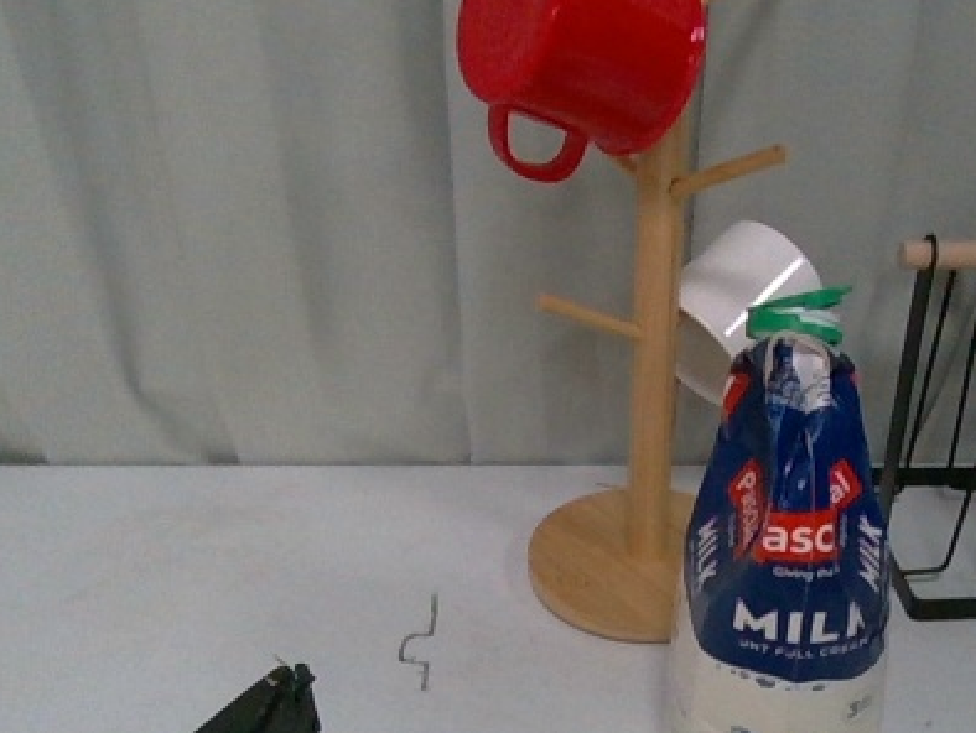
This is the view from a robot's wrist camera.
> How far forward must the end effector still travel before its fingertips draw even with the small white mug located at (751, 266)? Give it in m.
0.378 m
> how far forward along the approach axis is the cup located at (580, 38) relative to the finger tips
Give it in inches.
11.4 in
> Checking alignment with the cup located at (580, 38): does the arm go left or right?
left
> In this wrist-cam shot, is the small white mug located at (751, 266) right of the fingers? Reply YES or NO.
YES
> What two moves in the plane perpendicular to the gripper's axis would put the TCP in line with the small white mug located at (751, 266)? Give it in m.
0.058 m right, 0.083 m down
